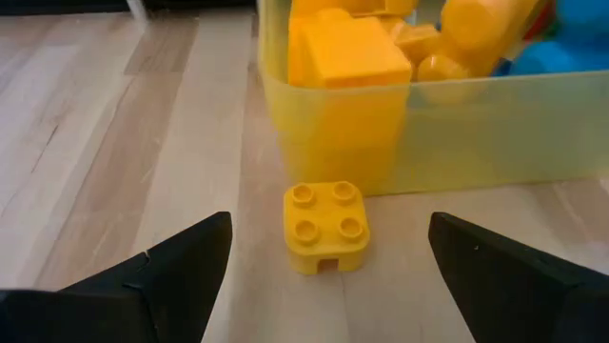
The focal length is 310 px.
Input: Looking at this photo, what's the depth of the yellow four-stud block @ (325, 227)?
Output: About 11.6 cm
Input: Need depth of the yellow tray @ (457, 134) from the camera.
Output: About 11.9 cm
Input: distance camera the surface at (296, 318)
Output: About 11.5 cm
